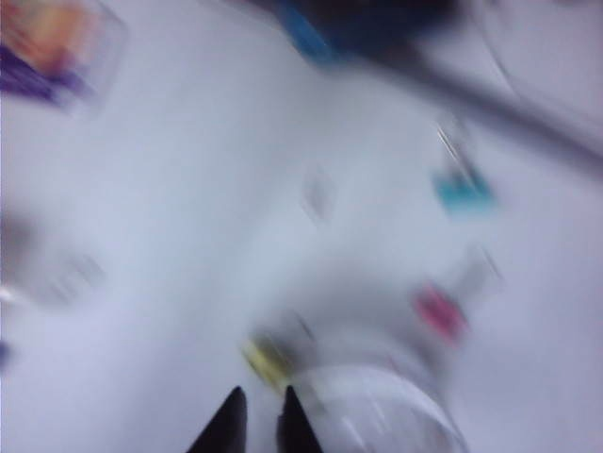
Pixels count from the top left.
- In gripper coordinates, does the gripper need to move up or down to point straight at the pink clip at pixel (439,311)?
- down
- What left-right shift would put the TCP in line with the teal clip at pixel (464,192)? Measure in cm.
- right: 9.3 cm
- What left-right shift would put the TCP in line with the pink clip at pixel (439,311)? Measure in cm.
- right: 7.7 cm
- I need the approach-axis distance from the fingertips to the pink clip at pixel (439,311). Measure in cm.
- 10.8 cm
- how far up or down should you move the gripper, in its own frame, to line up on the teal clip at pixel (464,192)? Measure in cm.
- down: 2.7 cm
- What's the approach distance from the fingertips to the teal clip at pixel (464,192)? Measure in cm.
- 15.2 cm
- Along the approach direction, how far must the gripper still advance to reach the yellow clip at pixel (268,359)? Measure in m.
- 0.097 m
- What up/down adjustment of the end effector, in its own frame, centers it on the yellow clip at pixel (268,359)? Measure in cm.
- down: 10.1 cm
